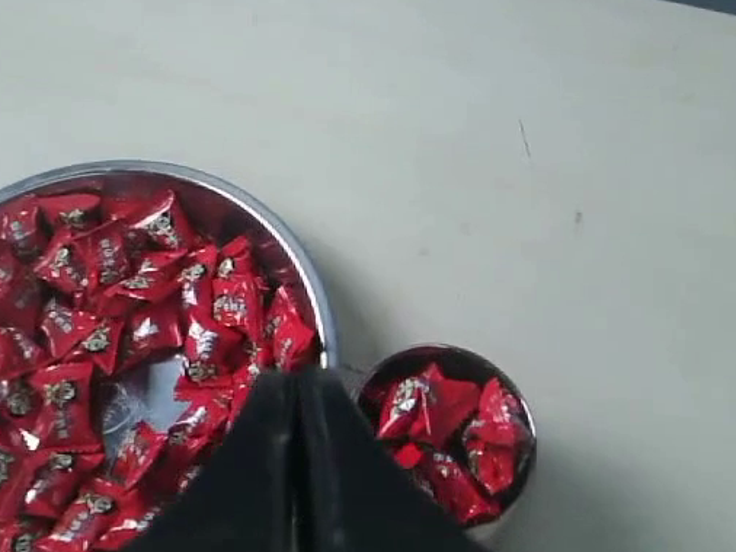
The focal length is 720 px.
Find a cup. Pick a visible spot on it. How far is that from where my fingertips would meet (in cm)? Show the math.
Where the fingertips would meet: pixel (298, 419), depth ≈ 12.0 cm
Cup: pixel (527, 424), depth ≈ 24.9 cm
Ahead = object depth - fingertip depth = 24.9 - 12.0 = 12.9 cm
Right of the fingertips ≈ 7.9 cm
Down from the fingertips ≈ 3.6 cm
Distance = √(ahead² + right² + down²) = √(12.9² + 7.9² + 3.6²) = 15.5 cm
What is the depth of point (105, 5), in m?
0.506
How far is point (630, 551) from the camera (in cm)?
29.9
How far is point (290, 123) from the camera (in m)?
0.435
